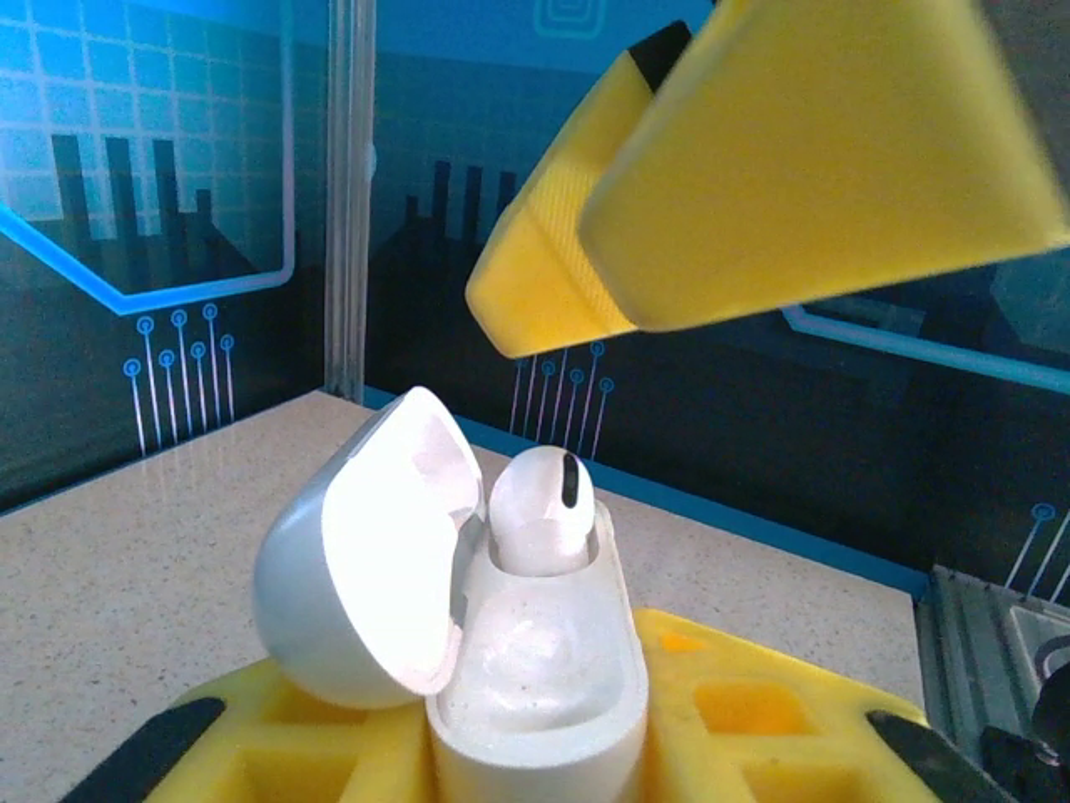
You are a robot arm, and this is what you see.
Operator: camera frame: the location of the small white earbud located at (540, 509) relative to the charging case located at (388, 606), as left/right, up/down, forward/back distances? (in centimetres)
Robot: right: 1.4 cm, up: 0.4 cm and forward: 2.8 cm
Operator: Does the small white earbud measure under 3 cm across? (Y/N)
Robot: Y
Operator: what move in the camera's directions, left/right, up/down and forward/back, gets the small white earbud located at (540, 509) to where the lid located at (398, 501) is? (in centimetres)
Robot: left: 1.5 cm, up: 0.4 cm and back: 1.6 cm
